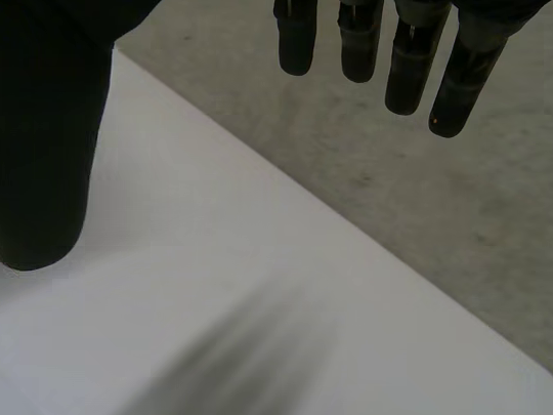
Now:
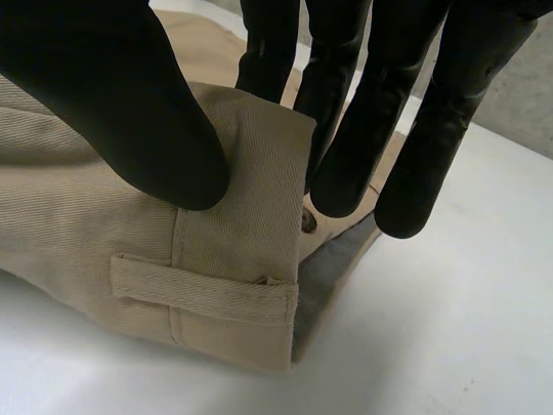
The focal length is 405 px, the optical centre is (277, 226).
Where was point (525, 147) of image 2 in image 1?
[328, 205]
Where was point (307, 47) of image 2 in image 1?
[157, 81]
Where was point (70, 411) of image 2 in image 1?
out of view
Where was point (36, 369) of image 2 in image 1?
out of view
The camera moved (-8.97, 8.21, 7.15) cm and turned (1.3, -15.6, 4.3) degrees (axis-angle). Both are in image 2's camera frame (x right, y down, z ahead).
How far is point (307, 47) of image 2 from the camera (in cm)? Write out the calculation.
Same point in image 1: (157, 81)
Lens distortion: small
Corrected for the turn = (157, 81) rotated by (-1.3, 15.6, -4.3) degrees = (261, 102)
Shift in y = 102 - 47 = 55 px
Pixels from centre = 102 - 226 = -124 px
Depth = (focal length * move down - pixels from centre * move ahead) / shift = (405 * 8.21 - (-124) * 7.15) / 55 = (3325.05 - (-886.6)) / 55 = 4211.65 / 55 = 76.6 cm
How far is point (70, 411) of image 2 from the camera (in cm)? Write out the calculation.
Same point in image 1: out of view, so can't triangulate
Depth ≈ 13.2 cm
